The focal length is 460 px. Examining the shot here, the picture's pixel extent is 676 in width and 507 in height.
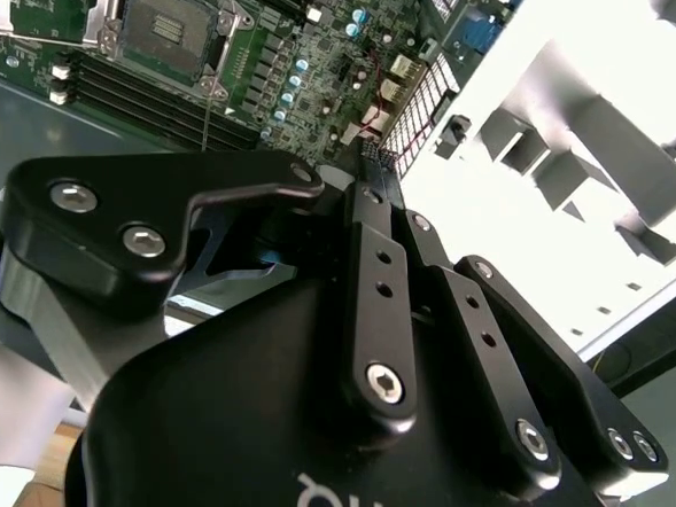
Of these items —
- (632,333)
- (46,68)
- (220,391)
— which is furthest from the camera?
(632,333)

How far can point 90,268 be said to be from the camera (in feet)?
0.22

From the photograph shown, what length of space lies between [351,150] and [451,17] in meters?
0.10

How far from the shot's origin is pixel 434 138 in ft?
0.63

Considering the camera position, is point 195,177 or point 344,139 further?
point 344,139

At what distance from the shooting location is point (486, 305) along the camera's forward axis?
10.5 centimetres

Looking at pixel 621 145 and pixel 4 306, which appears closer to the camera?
pixel 4 306

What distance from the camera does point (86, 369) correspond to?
0.07 m

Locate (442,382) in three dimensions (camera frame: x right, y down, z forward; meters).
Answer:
(0.020, 0.025, 0.088)

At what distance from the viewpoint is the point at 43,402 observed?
406 millimetres

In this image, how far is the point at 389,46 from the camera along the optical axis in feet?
1.01

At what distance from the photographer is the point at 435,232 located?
0.14 metres

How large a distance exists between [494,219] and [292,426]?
38.6 centimetres

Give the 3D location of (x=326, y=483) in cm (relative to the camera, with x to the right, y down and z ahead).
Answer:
(-0.2, 3.1, 6.0)

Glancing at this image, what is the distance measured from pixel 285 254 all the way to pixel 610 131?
29.5 cm

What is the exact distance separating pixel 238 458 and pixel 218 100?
32.2 cm

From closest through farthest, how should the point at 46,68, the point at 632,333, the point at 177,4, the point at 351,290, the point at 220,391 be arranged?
the point at 220,391
the point at 351,290
the point at 177,4
the point at 46,68
the point at 632,333

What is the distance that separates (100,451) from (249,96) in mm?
310

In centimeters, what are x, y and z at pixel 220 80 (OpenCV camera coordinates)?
(-8.5, -12.6, 32.8)

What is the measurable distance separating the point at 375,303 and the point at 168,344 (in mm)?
36

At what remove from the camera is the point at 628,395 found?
1.89m

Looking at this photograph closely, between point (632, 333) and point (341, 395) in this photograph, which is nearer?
point (341, 395)

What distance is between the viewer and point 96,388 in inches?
2.62
